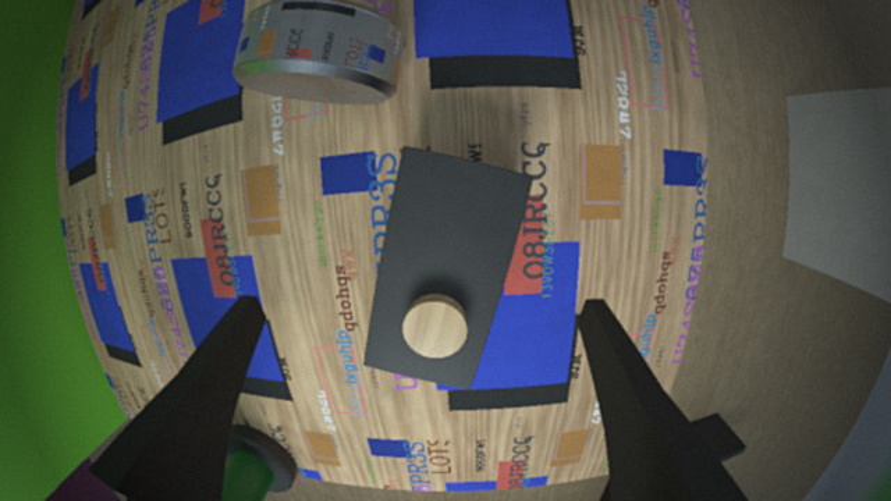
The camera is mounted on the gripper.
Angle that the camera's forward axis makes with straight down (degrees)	14
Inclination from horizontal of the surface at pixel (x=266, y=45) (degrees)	6
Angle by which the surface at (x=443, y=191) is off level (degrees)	0
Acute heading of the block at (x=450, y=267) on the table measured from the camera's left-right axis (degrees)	77
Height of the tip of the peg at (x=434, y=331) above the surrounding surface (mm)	10
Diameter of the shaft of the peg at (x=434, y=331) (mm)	31
